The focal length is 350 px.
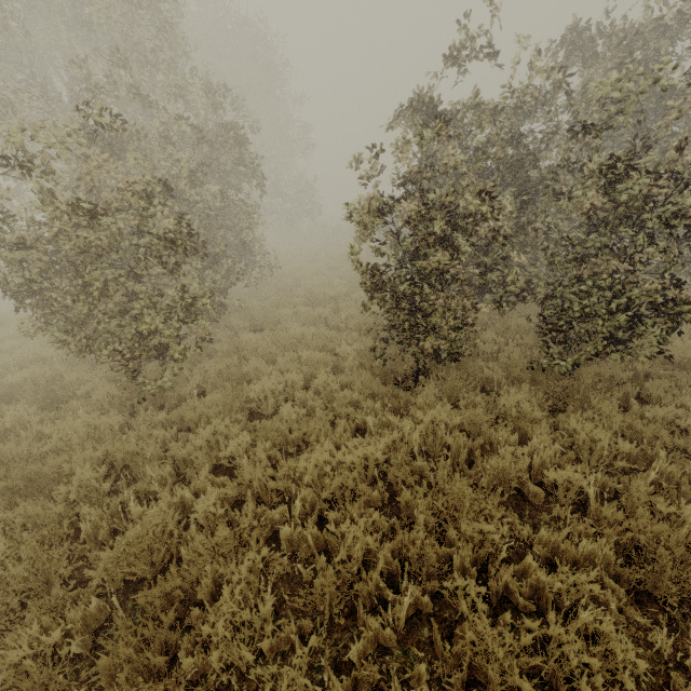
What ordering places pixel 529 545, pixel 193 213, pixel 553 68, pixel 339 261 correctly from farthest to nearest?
1. pixel 339 261
2. pixel 193 213
3. pixel 553 68
4. pixel 529 545

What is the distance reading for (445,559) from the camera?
331cm

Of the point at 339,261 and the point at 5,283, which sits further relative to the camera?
the point at 339,261

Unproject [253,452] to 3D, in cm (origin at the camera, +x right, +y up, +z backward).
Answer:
(-129, -150, -483)

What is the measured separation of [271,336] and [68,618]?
6.85m

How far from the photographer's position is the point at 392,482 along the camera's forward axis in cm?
410

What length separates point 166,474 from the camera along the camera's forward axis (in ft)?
14.5

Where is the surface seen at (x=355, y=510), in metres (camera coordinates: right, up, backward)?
(0.11, -1.81, -3.79)

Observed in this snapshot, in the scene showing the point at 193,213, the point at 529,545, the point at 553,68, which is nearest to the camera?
the point at 529,545

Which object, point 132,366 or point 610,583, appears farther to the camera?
point 132,366

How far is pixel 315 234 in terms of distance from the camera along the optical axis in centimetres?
2889

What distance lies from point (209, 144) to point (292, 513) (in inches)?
361

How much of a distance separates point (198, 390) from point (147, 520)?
2920 millimetres

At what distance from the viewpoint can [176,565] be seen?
3.41 m

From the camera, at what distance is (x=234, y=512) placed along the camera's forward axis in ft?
13.7

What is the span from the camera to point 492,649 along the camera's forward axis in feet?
8.00

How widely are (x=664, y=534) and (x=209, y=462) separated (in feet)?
16.3

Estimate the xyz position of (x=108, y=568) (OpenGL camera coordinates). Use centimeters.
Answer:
(-229, -216, -334)

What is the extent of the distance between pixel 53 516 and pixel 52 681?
179 cm

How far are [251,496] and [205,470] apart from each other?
924 millimetres

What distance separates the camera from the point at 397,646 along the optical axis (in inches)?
111

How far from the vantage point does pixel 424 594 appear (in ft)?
10.2

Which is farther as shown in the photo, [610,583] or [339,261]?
[339,261]
